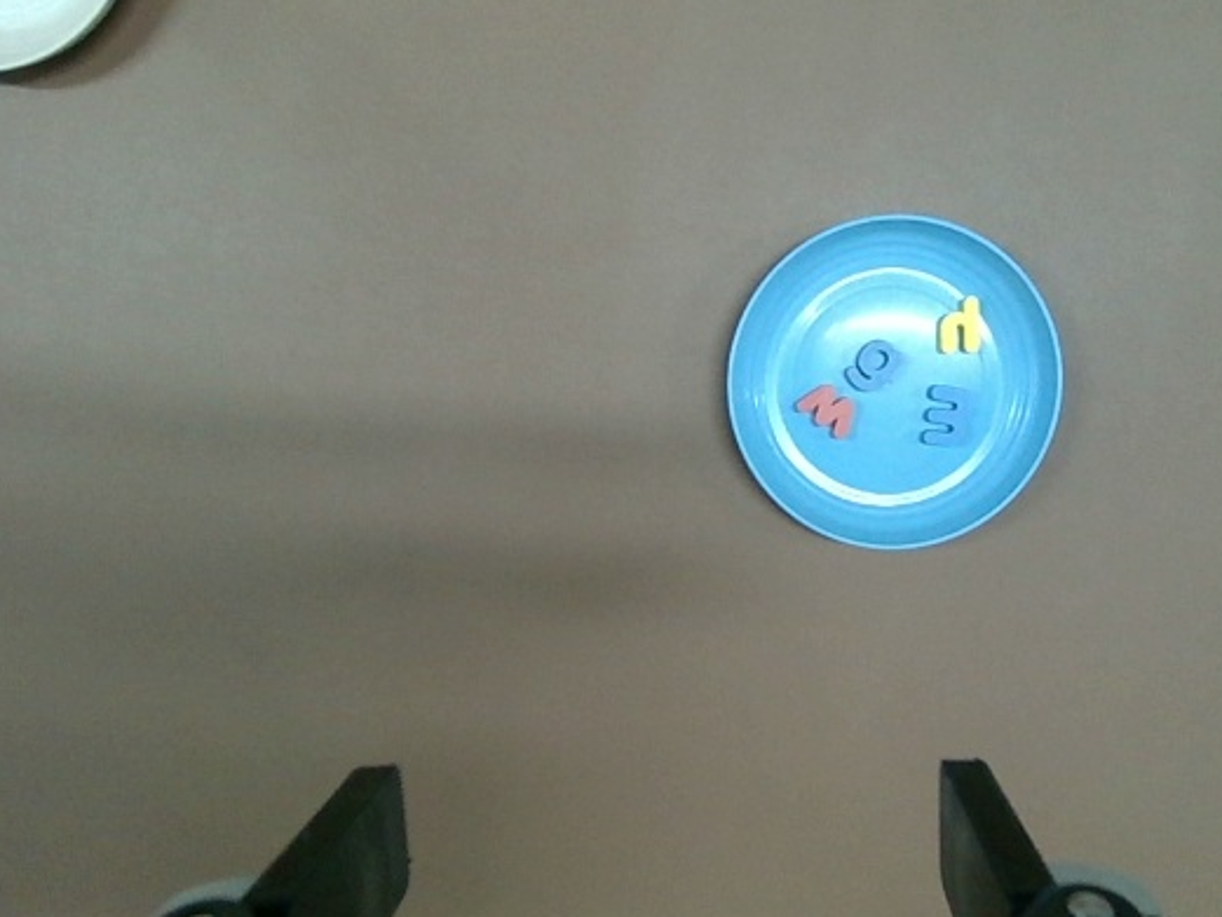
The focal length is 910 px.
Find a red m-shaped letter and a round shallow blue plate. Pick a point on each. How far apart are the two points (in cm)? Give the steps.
Red m-shaped letter: at (831, 411), depth ≈ 55.5 cm
Round shallow blue plate: at (894, 352), depth ≈ 55.1 cm
Difference across the image ≈ 5.2 cm
Depth difference = 55.5 − 55.1 = 0.4 cm
Total distance = √(difference across the image² + depth difference²) = √(5.2² + 0.4²) = 5.2 cm
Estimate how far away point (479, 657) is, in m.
0.585
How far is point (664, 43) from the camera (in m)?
0.536
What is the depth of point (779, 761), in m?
0.590
